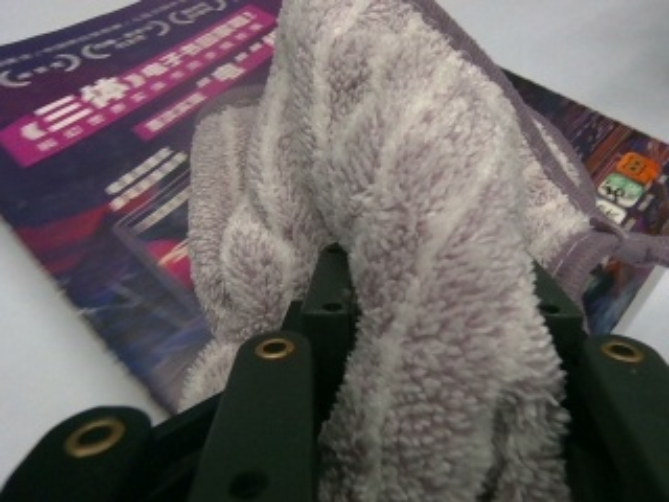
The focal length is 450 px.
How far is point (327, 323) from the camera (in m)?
0.073
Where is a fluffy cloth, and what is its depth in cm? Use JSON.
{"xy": [389, 155], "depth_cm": 7.6}
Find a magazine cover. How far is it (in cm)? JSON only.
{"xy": [67, 107], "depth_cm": 18.1}
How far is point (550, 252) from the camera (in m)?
0.096
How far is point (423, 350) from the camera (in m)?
0.065
